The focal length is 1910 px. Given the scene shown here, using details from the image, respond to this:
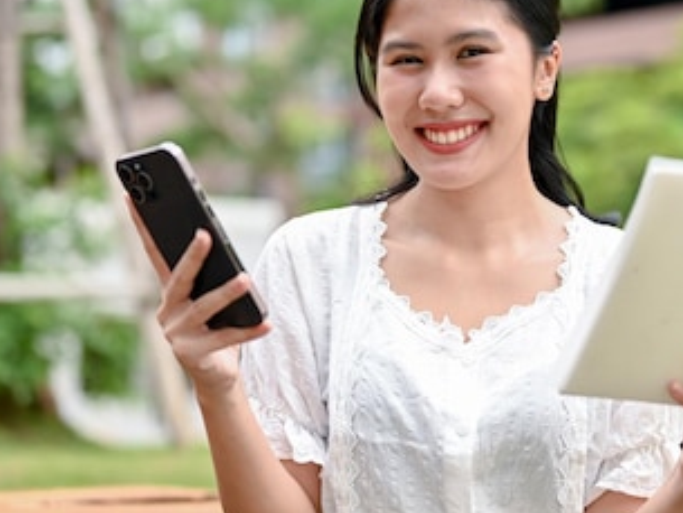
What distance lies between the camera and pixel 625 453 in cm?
172

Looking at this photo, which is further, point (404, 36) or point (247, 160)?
point (247, 160)

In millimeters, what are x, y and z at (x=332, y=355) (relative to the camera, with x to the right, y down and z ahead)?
(-8, 91, 1758)

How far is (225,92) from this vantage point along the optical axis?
19786 millimetres

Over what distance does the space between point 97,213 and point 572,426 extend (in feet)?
20.9

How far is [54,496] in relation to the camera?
2.68 m

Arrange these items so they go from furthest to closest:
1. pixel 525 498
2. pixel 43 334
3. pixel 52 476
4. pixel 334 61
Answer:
pixel 334 61, pixel 43 334, pixel 52 476, pixel 525 498

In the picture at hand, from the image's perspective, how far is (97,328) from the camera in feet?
24.9

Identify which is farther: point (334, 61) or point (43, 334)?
point (334, 61)

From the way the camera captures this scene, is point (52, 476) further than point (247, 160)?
No

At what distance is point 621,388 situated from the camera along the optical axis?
4.82ft

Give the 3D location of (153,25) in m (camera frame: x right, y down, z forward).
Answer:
(-1.86, -2.29, 18.93)

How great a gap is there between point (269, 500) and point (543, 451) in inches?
9.8

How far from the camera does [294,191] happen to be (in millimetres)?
20836

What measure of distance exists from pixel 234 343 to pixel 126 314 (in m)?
6.39

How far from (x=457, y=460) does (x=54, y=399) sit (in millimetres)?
6316

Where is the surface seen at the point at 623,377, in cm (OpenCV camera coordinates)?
(22, 9, 146)

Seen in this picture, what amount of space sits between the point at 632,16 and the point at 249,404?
74.5 feet

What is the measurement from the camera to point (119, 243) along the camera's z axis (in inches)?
295

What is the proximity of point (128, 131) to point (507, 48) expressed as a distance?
5.31 metres

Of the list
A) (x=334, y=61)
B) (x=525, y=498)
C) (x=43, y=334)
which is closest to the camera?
(x=525, y=498)

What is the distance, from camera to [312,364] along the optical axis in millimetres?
1782

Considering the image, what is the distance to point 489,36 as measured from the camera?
5.60 feet
